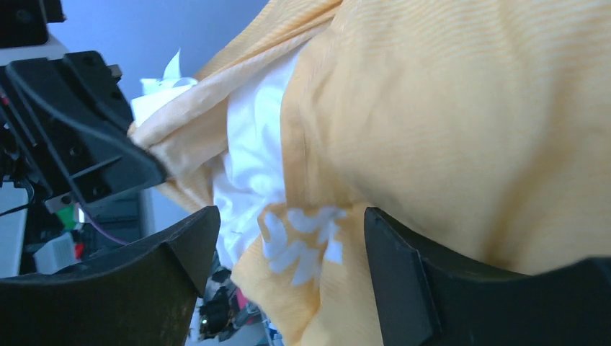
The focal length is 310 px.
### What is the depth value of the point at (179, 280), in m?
Roughly 0.102 metres from the viewpoint.

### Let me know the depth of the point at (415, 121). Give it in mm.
114 millimetres.

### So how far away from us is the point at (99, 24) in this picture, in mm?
Its depth is about 550 millimetres.

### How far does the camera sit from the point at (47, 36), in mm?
The depth is 222 millimetres.

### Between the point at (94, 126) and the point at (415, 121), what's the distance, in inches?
About 7.3 inches.

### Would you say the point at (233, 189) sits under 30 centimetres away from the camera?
yes

